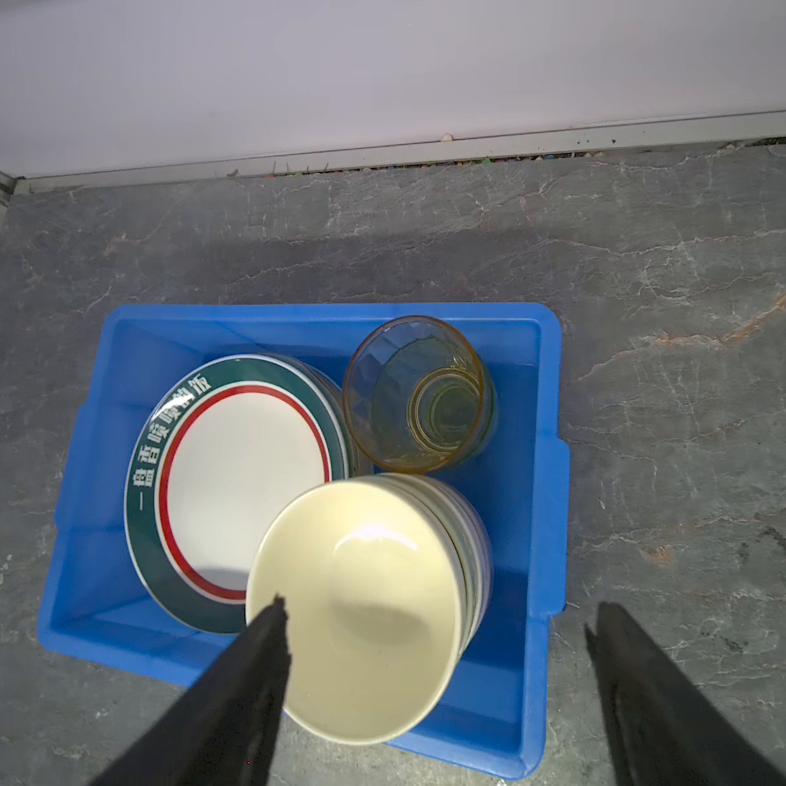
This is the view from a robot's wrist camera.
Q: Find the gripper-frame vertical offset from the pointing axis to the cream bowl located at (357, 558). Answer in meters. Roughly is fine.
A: It's 0.12 meters down.
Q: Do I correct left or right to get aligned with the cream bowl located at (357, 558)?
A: Hmm, left.
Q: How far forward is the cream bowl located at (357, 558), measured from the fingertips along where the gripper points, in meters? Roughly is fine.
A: About 0.12 meters.
